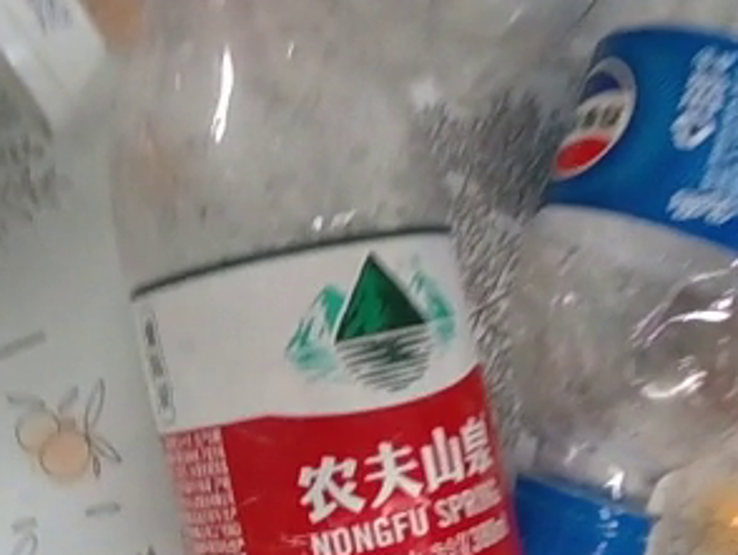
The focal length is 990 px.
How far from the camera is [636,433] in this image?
195 millimetres

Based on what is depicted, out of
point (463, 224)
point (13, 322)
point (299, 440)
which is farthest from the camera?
point (463, 224)

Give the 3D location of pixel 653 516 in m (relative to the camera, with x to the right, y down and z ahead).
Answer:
(0.059, 0.050, 0.203)

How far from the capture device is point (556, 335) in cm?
20.0

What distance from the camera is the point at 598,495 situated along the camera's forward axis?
0.199 meters

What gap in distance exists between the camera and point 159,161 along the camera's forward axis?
6.97 inches

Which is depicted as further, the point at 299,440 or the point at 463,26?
the point at 463,26

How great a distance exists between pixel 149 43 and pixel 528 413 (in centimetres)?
10.7

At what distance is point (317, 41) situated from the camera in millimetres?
185

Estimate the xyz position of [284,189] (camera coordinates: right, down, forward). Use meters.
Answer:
(-0.014, -0.015, 0.167)

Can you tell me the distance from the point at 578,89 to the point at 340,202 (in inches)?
4.00

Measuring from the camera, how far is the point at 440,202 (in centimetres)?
18.5

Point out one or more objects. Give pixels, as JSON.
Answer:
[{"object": "clear blue-labelled bottle", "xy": [701, 202]}]

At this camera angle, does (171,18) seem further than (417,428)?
Yes

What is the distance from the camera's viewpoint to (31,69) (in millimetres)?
179

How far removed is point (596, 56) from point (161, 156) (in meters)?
0.097

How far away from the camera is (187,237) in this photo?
16.9 cm
